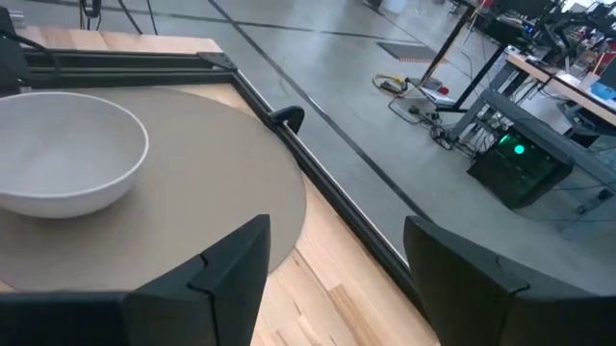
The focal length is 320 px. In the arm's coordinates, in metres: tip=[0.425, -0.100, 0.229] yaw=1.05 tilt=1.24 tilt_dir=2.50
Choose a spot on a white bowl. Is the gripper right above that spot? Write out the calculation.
White bowl: at (73, 138)
Spot straight below the gripper: below the image
Offset right in the image ≈ -0.227 m
Offset up in the image ≈ 0.237 m
Image right, in the arm's axes = (cos(yaw), sin(yaw)) = (cos(1.05), sin(1.05)) = (0.498, 0.867)
Image up, in the arm's axes = (-sin(yaw), cos(yaw)) = (-0.867, 0.498)
Move = offset right · image right + offset up · image up = -0.227 · (0.498, 0.867) + 0.237 · (-0.867, 0.498) = (-0.319, -0.079) m
Goal = tip + move = (0.425, -0.100) + (-0.319, -0.079) = (0.106, -0.179) m
Length of the move = √((-0.319)² + (-0.079)²) = 0.329 m
Lined up (within 0.02 m)? 0.329 ≥ 0.02, so no
